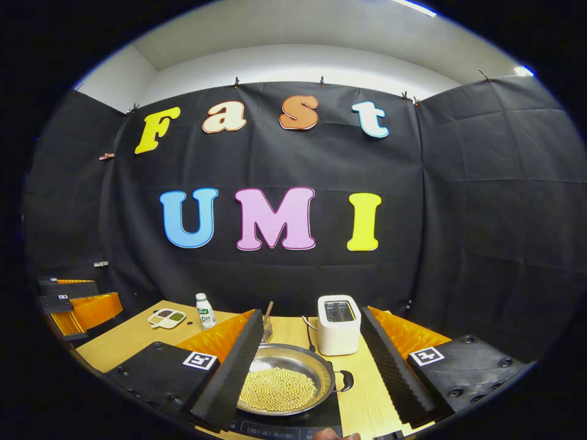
> Tell me the distance from the camera to the white toaster located at column 339, row 316. Report lengths in centimetres.
50.9 cm
> Work out how far pixel column 304, row 152 is from the camera's viewpoint. Report lengths in centimetres.
96.2 cm
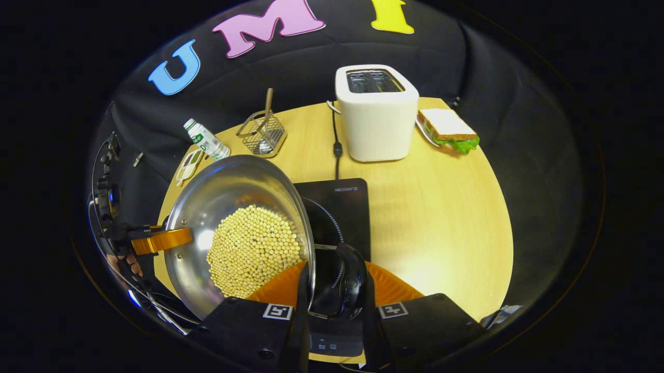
> Tell me the distance from the camera to the induction cooktop located at column 342, row 206. Report lengths in centimetres.
23.9 cm
> Work out how far pixel column 237, row 195 is from the camera's viewpoint. Report lengths in centimetres.
22.2 cm
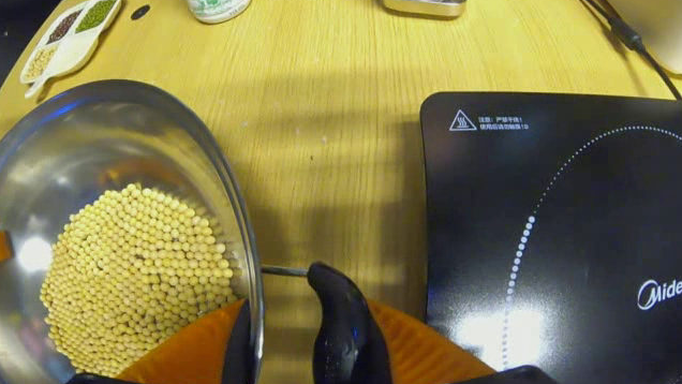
> Tell me the distance from the camera to the black induction cooktop located at column 578, row 244. Report lengths in centimetres.
13.6 cm
> Work out how far pixel column 430, row 162 is from the camera's viewpoint. Report lengths in centimetres.
16.1 cm
